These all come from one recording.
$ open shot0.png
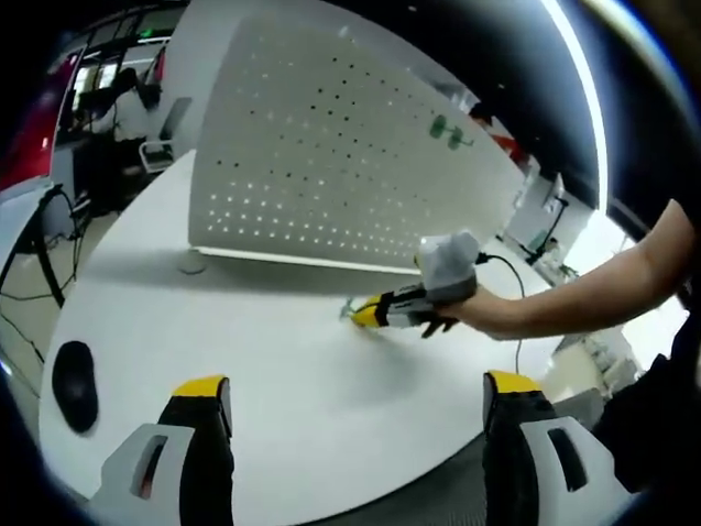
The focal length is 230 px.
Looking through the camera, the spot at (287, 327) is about 11.5 inches away.
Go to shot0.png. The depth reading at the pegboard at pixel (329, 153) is 12.3 inches.
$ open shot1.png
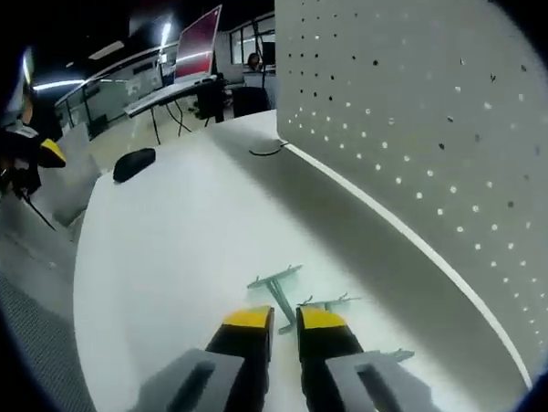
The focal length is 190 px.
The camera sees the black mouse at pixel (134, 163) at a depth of 11.5 inches.
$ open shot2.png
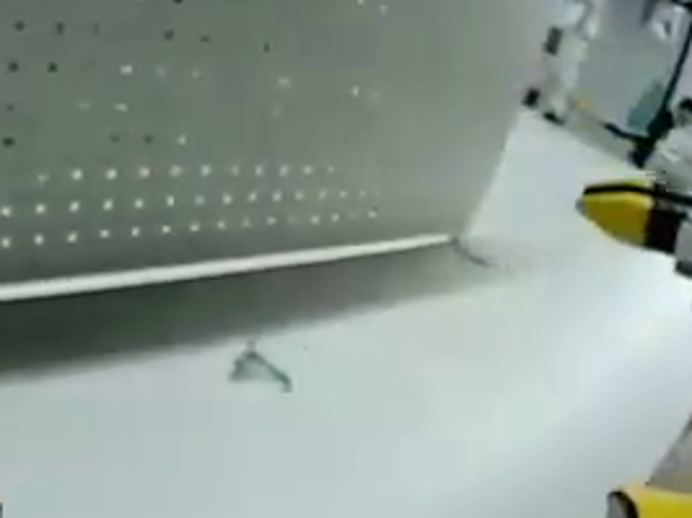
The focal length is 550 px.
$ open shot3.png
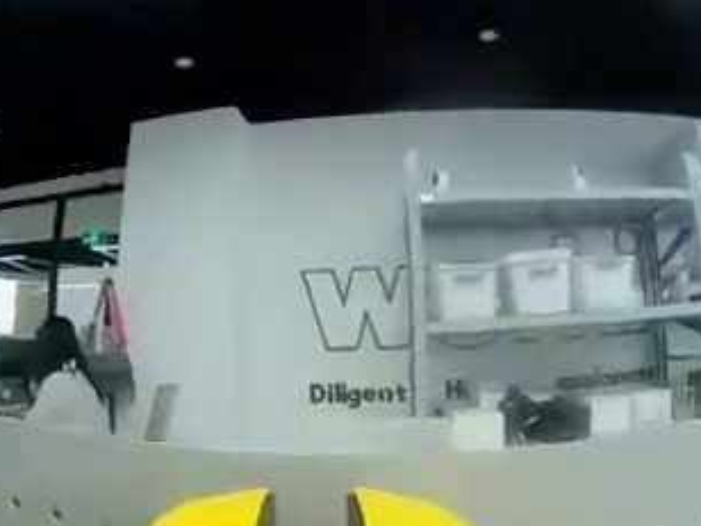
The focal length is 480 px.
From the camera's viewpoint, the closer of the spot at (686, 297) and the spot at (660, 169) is the spot at (686, 297).
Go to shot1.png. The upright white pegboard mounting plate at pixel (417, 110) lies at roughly 4.4 inches from the camera.
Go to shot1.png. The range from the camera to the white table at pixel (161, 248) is 6.8 inches.
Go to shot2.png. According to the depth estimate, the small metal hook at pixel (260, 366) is 15.7 inches from the camera.
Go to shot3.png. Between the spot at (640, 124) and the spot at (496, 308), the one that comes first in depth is the spot at (496, 308).
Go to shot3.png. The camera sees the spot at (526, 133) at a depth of 108.7 inches.
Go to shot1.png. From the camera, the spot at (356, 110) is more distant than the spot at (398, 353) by 3.1 inches.
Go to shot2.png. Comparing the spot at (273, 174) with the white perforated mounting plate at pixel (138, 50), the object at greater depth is the spot at (273, 174).
